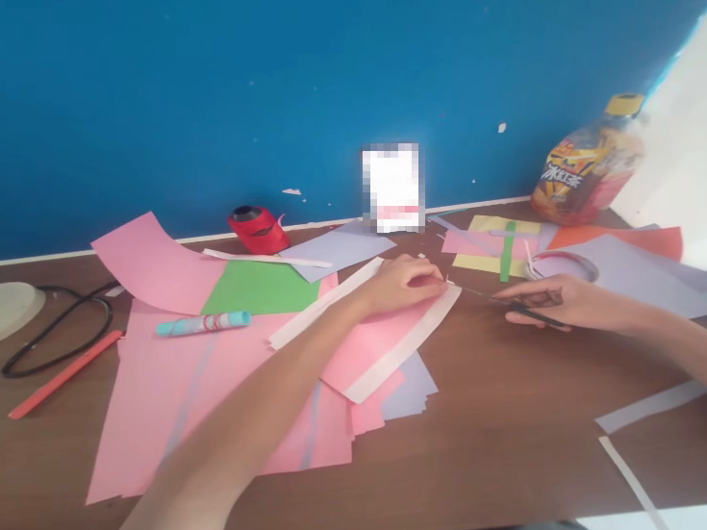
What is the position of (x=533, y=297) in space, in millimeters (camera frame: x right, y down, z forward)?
(207, 49, 328)

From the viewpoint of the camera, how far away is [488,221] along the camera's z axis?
0.475 m

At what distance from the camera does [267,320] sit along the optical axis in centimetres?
39.1

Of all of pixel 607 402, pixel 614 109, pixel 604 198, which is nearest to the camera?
pixel 607 402

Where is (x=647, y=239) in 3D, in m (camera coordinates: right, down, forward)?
(0.392, -0.047, 0.371)

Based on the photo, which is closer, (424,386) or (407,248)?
(424,386)

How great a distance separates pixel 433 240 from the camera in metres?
0.465

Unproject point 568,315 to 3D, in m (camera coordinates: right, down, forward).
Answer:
(0.204, 0.064, 0.265)

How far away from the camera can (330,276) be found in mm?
437

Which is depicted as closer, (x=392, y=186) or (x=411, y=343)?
(x=411, y=343)

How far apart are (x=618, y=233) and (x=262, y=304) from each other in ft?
1.677

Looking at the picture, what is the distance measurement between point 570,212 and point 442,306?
0.872 feet

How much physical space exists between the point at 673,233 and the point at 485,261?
23.4 cm

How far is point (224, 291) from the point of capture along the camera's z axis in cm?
44.6

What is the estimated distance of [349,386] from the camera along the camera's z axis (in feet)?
0.997

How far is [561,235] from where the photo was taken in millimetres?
422

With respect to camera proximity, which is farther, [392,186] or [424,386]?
[392,186]

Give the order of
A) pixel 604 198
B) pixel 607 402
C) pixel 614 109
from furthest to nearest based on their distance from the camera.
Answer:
pixel 604 198
pixel 614 109
pixel 607 402

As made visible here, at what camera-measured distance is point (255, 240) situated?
1.496 feet

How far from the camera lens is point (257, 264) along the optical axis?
0.479 m

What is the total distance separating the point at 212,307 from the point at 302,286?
0.126m

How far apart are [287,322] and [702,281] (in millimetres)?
501

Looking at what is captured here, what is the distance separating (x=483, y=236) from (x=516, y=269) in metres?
0.090
